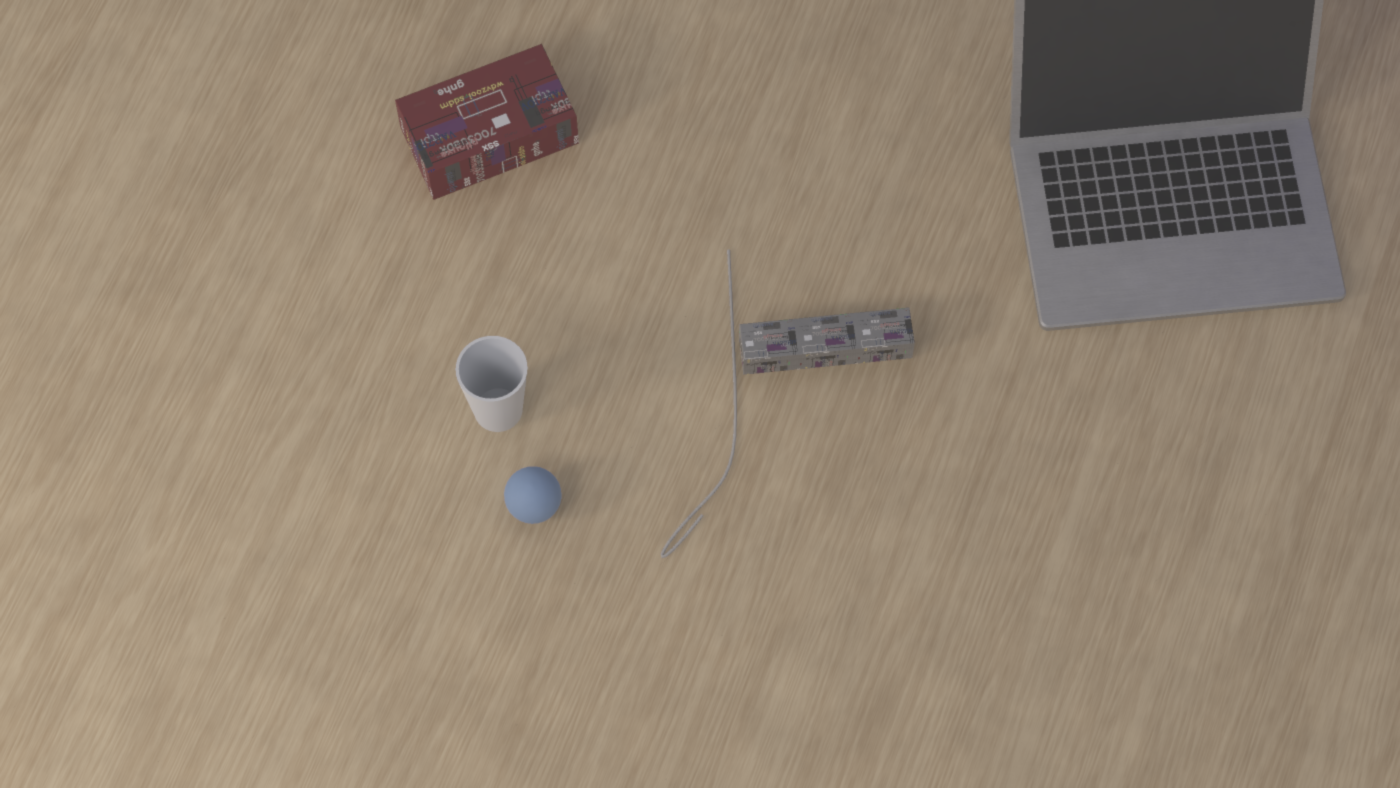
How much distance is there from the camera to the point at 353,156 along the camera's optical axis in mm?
3044

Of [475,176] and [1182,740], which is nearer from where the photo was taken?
[1182,740]

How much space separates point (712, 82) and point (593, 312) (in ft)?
0.97

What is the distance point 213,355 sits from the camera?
2.96 m

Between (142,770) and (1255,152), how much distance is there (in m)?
1.30

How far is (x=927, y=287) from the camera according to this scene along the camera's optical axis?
298.5 cm

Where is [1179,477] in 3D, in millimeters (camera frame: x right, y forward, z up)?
(481, 2903, -84)

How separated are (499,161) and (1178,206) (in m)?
0.71

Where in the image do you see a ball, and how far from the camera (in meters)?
[532,495], 2.837 meters

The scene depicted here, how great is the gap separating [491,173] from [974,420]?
22.31 inches

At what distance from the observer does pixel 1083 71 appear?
2.98 meters

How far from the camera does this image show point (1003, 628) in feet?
9.32

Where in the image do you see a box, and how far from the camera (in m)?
(826,341), 2.918 m

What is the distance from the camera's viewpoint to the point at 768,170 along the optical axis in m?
3.04

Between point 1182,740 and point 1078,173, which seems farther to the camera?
point 1078,173

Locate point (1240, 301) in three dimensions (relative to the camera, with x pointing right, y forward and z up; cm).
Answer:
(55.4, 296.6, 9.5)

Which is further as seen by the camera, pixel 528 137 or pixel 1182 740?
pixel 528 137

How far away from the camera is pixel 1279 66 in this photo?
3000mm

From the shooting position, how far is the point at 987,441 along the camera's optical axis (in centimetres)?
291.8
